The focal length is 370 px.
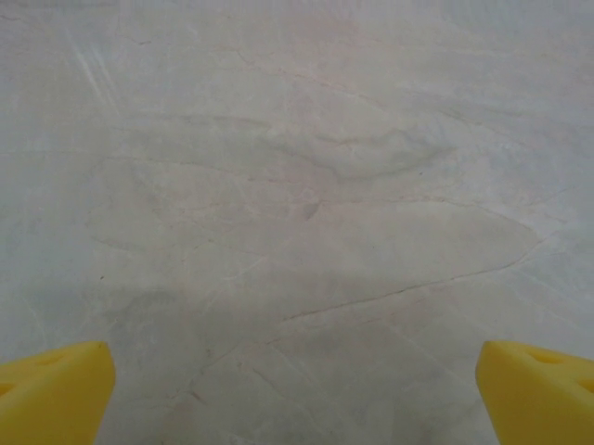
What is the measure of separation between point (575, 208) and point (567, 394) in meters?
0.140

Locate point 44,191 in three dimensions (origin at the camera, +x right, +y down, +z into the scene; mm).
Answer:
(-120, -16, 175)

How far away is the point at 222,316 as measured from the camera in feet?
0.462

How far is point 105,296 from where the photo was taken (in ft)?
0.477

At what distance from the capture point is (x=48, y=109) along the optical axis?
0.685 feet

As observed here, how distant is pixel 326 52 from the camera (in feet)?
0.789

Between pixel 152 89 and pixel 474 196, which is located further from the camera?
pixel 152 89

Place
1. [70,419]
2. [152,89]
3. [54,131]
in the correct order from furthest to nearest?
[152,89], [54,131], [70,419]

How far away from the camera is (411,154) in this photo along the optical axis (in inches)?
7.41

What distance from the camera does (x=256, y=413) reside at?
0.401 ft

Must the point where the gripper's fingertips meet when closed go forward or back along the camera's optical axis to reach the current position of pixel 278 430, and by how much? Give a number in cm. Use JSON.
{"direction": "forward", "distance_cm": 2.6}

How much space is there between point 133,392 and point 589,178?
226 mm

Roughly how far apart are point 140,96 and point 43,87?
6.3 cm

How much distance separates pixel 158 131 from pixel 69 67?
0.093 m

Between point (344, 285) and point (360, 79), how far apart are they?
13.9cm

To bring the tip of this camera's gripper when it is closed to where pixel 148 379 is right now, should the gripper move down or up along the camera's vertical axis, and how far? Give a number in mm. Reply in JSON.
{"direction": "down", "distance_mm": 20}

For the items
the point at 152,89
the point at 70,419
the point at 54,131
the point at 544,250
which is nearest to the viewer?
the point at 70,419

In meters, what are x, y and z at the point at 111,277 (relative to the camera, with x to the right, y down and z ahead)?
(-0.075, 0.022, 0.150)

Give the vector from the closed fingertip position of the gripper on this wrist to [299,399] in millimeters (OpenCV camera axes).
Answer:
(2, 25, 32)

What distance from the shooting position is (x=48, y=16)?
0.267m

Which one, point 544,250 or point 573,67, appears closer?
point 544,250

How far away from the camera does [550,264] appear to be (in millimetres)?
153

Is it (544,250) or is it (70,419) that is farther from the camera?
(544,250)

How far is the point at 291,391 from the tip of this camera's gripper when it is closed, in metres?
0.040

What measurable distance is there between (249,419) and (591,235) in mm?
165

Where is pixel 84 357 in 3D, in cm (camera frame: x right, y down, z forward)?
(-4.7, 3.0, 8.2)

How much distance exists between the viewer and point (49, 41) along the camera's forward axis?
24.9 cm
